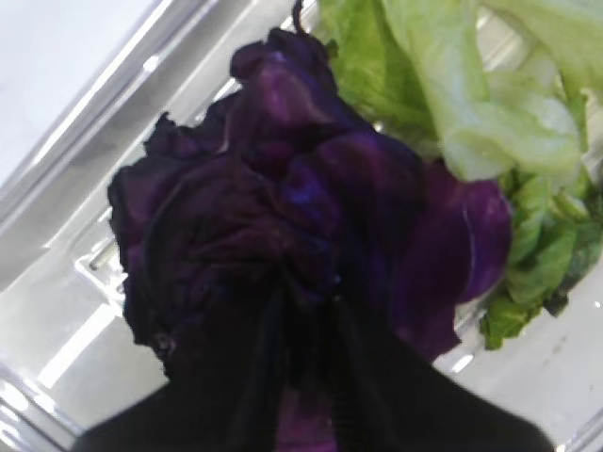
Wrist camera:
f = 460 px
Question: Report the depth value at point (442, 183). [inches]
Answer: 4.3 inches

Question: Measure point (442, 183) to point (36, 314), straight line. [inches]
Answer: 5.1 inches

Question: Say which is nearer to the lens: point (579, 230) or point (280, 373).
Answer: point (280, 373)

Question: Between point (36, 314) and point (267, 162), which is nearer the lens?
Answer: point (267, 162)

Question: what is distance of point (519, 298) to the camera
[inches]
Answer: 5.1 inches

Question: Estimate the camera's range to point (279, 39). [inches]
Answer: 4.4 inches

Question: Straight-line distance, point (280, 373) to point (519, 298), in inches?
Answer: 2.8 inches

